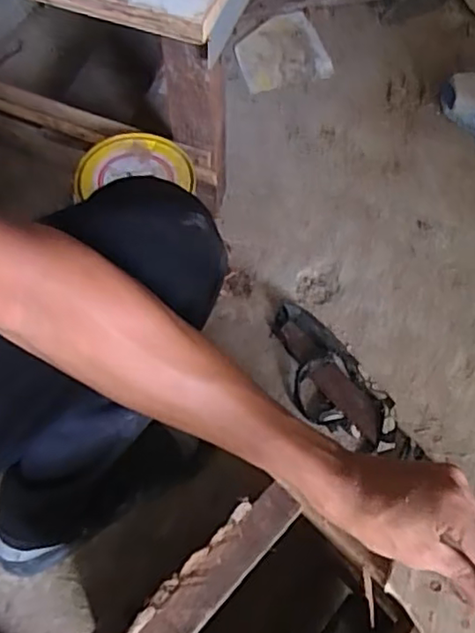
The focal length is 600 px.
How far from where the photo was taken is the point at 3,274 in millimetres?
315

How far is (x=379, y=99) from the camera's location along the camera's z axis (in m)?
1.021

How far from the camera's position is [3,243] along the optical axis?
31.1 centimetres

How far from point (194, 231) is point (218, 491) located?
0.430 meters

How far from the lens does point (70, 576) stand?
0.711 meters

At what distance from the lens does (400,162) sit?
0.986 meters

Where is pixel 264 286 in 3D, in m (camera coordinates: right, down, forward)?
(0.044, -0.050, 0.885)

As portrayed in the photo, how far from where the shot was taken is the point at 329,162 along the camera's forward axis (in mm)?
982

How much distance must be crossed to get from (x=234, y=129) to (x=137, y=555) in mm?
684

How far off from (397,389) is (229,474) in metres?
0.257

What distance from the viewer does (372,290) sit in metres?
0.885

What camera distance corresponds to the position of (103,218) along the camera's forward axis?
405mm

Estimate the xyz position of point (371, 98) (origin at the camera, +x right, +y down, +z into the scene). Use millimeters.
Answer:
(241, -392, 1020)

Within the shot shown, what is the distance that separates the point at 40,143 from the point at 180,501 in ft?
1.815

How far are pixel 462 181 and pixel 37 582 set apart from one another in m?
0.818

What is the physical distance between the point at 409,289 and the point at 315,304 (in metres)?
0.145

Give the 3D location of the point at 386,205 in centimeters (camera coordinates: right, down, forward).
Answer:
(24.1, -18.1, 93.3)

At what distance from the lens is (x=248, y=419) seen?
385 millimetres
